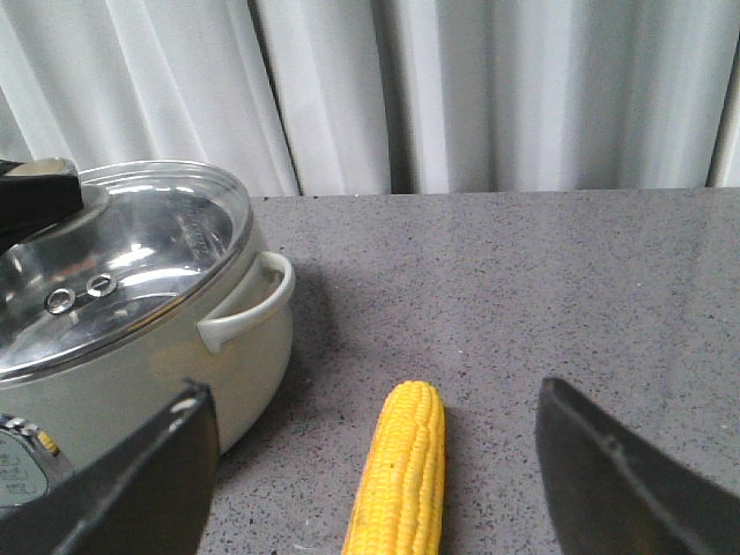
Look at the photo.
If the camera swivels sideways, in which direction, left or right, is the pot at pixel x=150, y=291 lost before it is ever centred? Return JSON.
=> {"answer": "right"}
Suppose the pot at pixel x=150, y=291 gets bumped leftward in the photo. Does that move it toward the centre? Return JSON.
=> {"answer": "no"}
